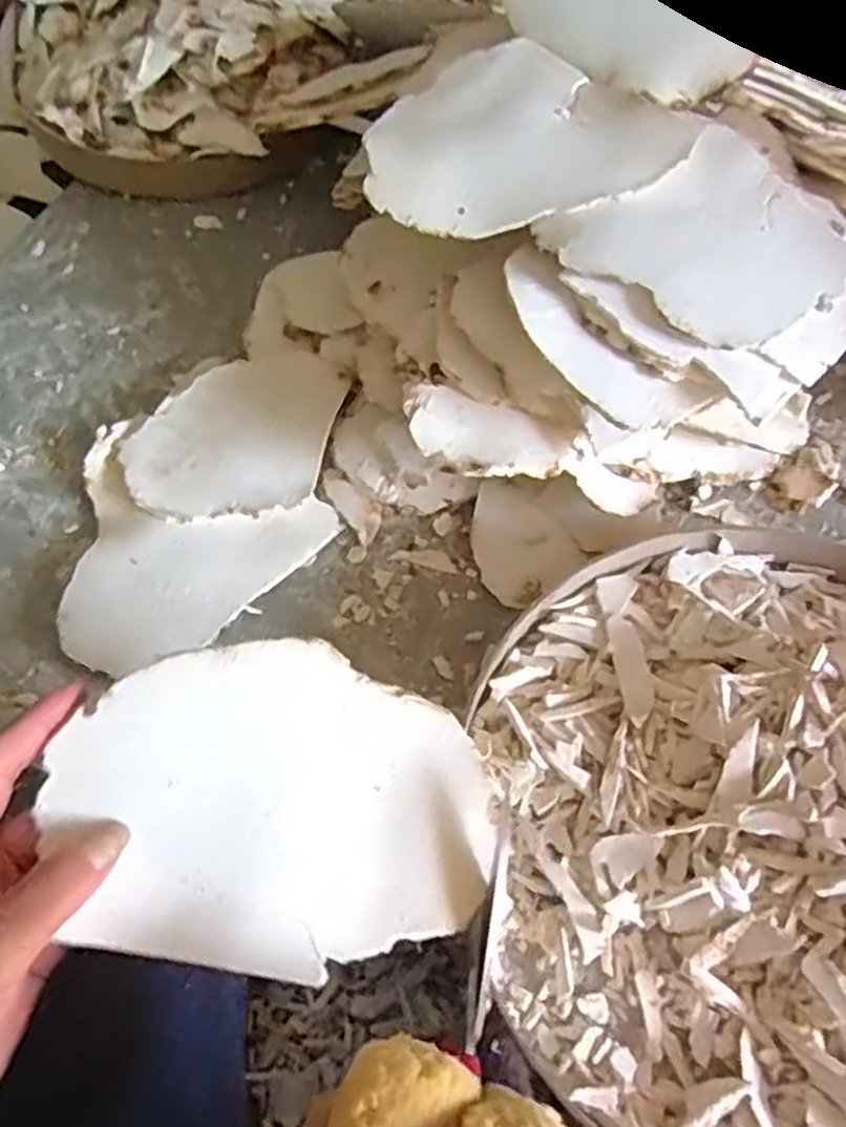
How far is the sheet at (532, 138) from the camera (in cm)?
45.2
